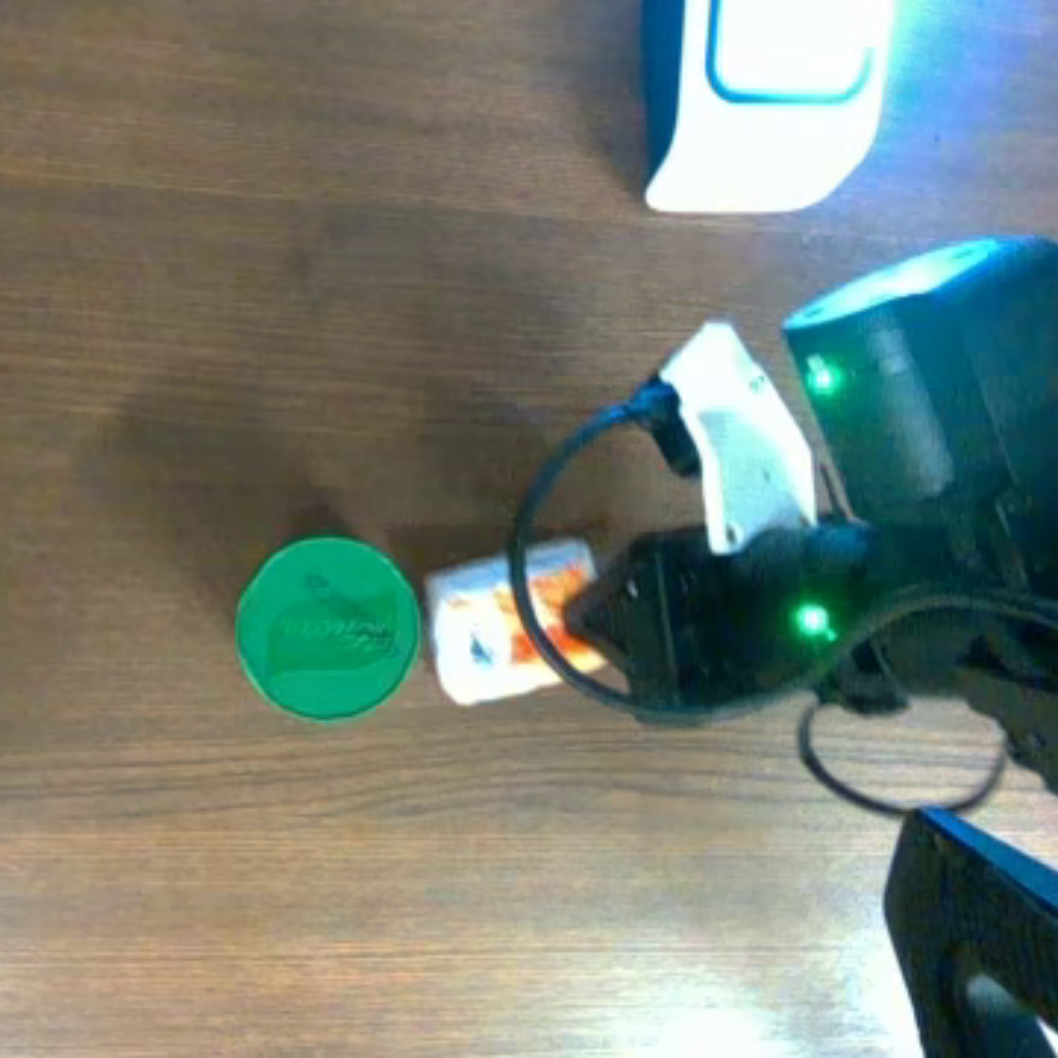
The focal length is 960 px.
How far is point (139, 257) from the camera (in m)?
0.42
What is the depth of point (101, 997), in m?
0.40
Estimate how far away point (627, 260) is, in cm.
45.0
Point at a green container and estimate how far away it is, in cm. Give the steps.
Pixel: (327, 621)
Edges: (236, 628), (418, 628)
Span in the image = 418 - 236 = 182 px
Actual span ~ 6.5 cm
Distance from the camera = focal length * actual span / span in the image = 960 * 6.5 / 182 = 34.3 cm
